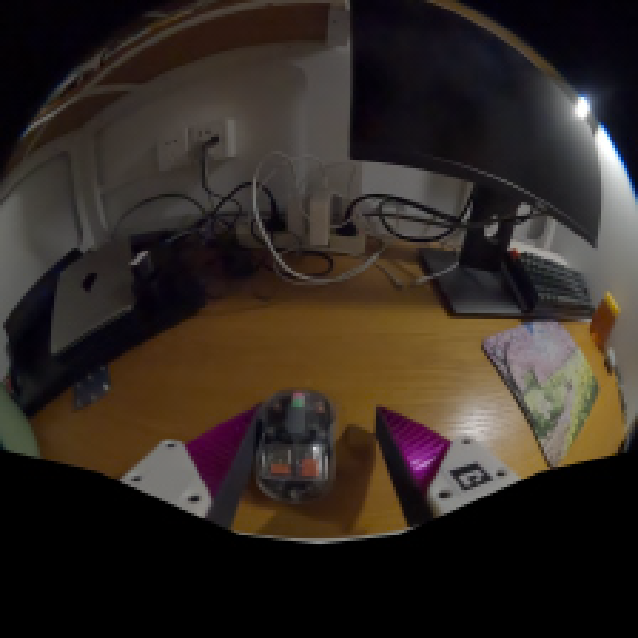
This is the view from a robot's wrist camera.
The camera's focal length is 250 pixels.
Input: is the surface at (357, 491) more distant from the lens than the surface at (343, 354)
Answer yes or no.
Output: no
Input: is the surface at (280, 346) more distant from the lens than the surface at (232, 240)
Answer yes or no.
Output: no
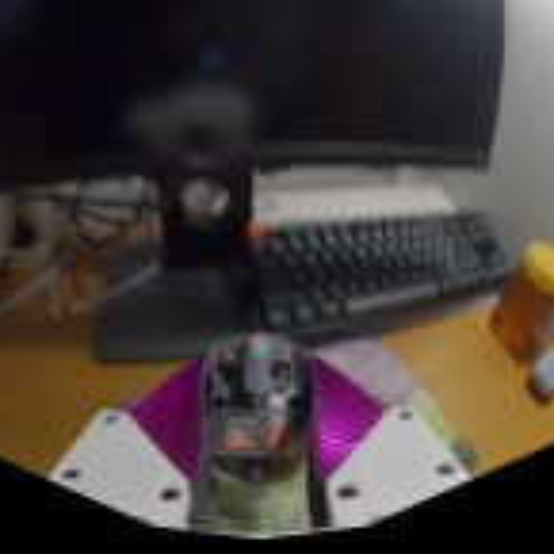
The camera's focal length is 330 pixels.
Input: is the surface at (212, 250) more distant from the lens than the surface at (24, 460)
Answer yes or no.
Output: yes
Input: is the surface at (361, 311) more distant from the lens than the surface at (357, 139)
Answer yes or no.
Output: yes
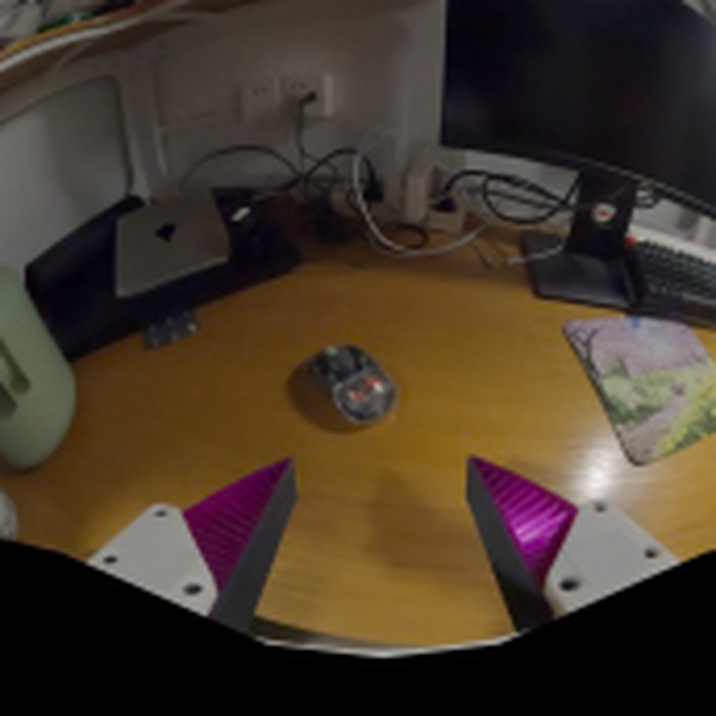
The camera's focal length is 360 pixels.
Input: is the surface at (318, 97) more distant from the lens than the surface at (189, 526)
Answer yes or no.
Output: yes
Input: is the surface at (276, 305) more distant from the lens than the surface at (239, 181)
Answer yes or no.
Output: no
